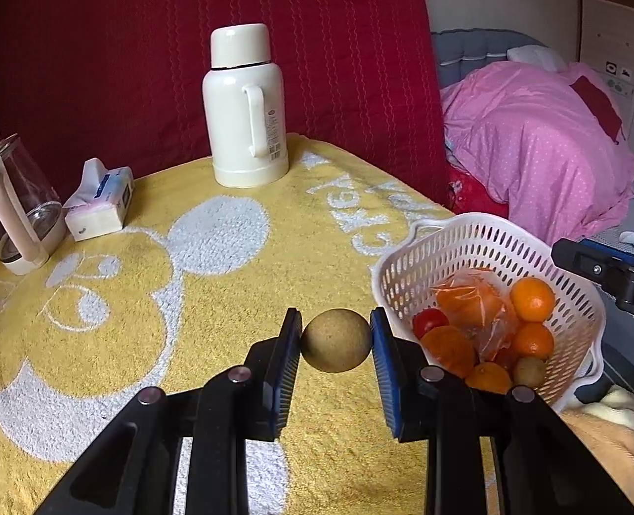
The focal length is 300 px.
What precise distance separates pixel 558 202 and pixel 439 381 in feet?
3.52

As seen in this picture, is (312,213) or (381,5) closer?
(312,213)

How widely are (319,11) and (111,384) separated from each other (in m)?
1.11

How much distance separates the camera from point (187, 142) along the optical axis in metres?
0.81

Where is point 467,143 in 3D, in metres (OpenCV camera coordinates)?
(0.650, -0.490, 1.135)

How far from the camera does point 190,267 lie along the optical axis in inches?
12.39

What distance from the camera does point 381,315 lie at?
0.379 ft

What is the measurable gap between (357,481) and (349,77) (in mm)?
1072

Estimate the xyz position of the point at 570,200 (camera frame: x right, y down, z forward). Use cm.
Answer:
(84.7, -17.8, 74.1)

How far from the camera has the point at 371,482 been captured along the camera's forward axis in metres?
0.16

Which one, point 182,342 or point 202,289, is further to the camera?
point 202,289

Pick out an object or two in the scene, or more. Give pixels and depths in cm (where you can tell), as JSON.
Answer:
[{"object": "white thermos", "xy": [245, 106], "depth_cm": 36.5}, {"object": "yellow towel", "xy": [166, 289], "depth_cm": 29.1}, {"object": "glass kettle", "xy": [18, 205]}, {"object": "tissue pack", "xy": [102, 202], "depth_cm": 34.5}, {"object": "round brown kiwi", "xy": [336, 340], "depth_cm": 10.9}, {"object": "white basket", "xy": [443, 254], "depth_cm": 25.2}]

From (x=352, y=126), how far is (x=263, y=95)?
0.71 meters

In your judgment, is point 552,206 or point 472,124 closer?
point 552,206

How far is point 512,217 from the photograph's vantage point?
923 mm

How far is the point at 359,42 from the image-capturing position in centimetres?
86.8

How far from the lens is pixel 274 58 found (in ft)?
2.63

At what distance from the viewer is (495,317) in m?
0.20
